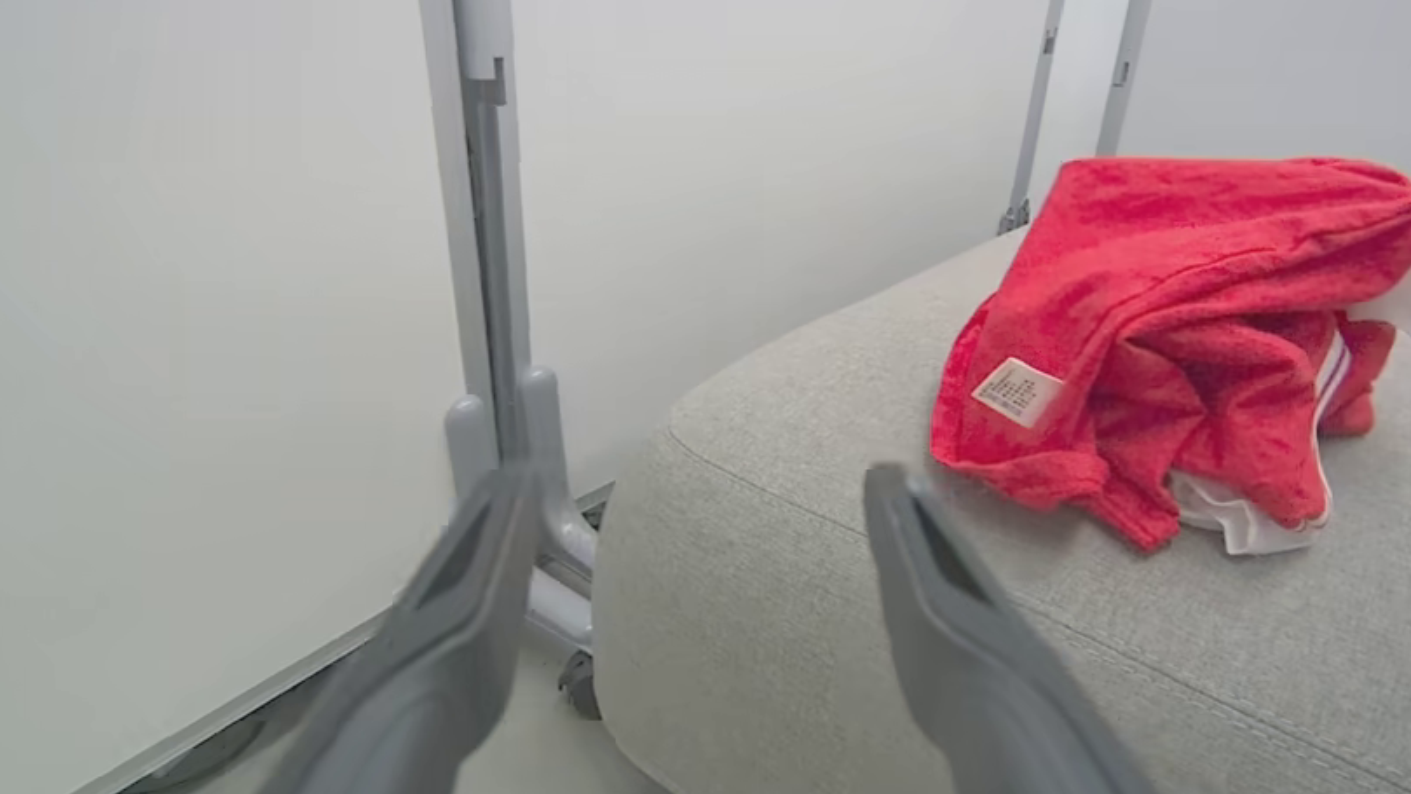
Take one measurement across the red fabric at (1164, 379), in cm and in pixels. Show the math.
True size ≈ 17.4 cm
Edges: (1096, 515), (1276, 161)
Size in the image = sqrt((1276 - 1096)^2 + (515 - 161)^2) = 397 px
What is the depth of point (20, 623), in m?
0.49
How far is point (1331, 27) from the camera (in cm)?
114.2
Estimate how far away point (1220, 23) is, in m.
1.25
